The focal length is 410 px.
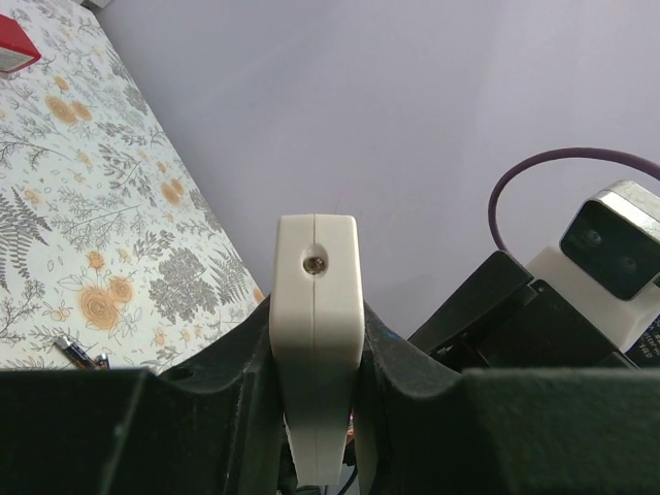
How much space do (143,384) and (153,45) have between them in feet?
2.847

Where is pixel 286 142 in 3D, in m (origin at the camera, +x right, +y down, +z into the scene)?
(-0.066, -0.201, 0.749)

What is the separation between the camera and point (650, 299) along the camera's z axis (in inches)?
7.16

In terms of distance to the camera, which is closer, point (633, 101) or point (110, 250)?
point (110, 250)

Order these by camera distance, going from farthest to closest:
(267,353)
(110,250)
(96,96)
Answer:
1. (96,96)
2. (110,250)
3. (267,353)

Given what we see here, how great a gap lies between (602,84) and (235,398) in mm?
819

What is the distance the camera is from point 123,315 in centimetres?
40.7

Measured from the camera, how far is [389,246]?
29.96 inches

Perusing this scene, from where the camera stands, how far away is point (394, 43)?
27.27 inches

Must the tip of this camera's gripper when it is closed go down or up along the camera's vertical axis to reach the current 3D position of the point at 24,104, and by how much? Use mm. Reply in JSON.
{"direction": "up", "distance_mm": 176}

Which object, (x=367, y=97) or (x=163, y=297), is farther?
(x=367, y=97)

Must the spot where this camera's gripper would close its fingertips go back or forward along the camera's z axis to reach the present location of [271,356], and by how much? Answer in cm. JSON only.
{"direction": "back", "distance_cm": 5.8}

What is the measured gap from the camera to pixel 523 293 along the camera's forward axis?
19.7cm

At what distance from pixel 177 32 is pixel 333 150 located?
1.183 ft

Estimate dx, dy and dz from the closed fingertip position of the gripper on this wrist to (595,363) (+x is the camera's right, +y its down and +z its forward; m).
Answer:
(0.124, 0.032, 0.029)

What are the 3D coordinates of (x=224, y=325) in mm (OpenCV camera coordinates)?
(-139, 106, 577)

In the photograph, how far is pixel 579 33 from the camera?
2.128 feet

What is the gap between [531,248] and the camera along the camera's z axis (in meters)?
0.729

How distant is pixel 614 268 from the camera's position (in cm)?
18.9

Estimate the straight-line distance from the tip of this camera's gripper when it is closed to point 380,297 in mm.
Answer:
646

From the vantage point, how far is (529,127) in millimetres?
687

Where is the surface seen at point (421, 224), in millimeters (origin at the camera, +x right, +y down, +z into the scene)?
(183, -50, 745)

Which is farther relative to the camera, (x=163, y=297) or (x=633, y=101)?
(x=633, y=101)

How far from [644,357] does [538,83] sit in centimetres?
59.2

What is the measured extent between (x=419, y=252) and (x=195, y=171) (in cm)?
45.3

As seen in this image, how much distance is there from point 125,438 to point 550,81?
806 mm

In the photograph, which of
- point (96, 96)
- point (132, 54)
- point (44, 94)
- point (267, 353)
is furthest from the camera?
point (132, 54)
